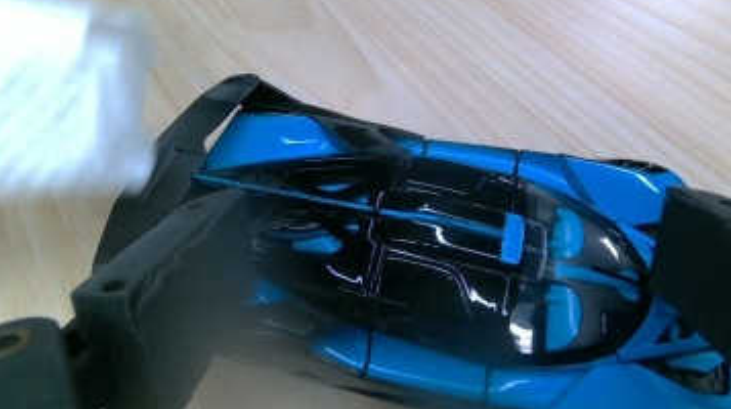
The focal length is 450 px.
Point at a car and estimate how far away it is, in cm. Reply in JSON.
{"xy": [451, 256], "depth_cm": 8.9}
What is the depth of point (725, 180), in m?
0.137
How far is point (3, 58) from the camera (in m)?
0.096
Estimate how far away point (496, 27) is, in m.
0.181
